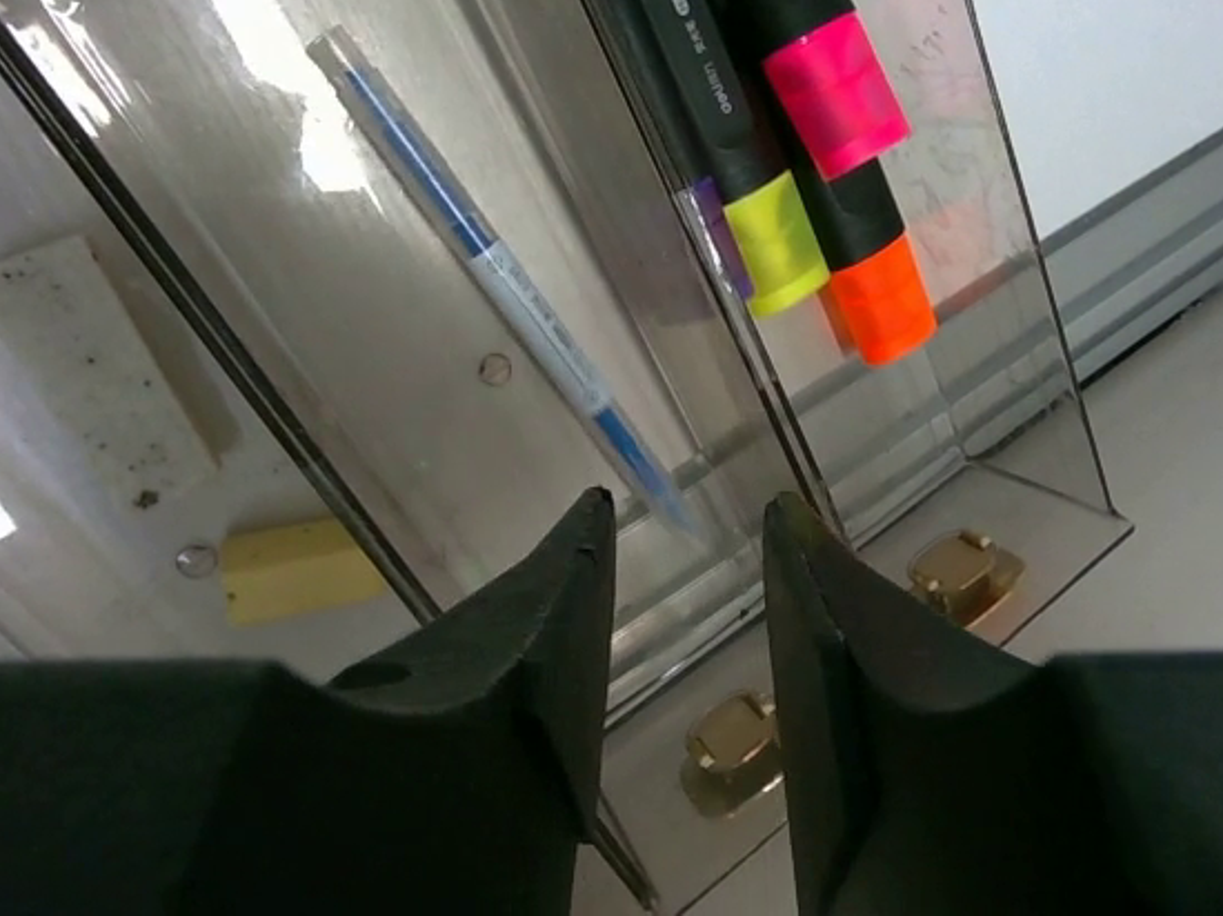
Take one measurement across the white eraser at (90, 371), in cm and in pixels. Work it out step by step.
Actual size ≈ 5.2 cm
Opposite edges: (21, 254), (165, 497)
Size in pixels = √((165 − 21)² + (497 − 254)²) = 282 px
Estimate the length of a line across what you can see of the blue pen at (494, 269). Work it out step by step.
Actual size ≈ 15.2 cm
Opposite edges: (323, 37), (685, 529)
Size in pixels = √((685 − 323)² + (529 − 37)²) = 611 px
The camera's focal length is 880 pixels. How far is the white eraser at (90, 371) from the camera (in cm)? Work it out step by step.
Depth = focal length × actual size ÷ size in pixels = 880 × 5.2 ÷ 282 = 16.2 cm
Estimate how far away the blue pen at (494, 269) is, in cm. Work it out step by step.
Depth = focal length × actual size ÷ size in pixels = 880 × 15.2 ÷ 611 = 21.9 cm
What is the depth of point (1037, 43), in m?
0.270
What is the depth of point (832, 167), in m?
0.210
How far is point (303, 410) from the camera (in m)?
0.196
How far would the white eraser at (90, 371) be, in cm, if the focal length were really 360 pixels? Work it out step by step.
Depth = focal length × actual size ÷ size in pixels = 360 × 5.2 ÷ 282 = 6.6 cm
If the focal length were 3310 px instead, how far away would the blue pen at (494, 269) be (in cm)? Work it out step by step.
Depth = focal length × actual size ÷ size in pixels = 3310 × 15.2 ÷ 611 = 82.3 cm
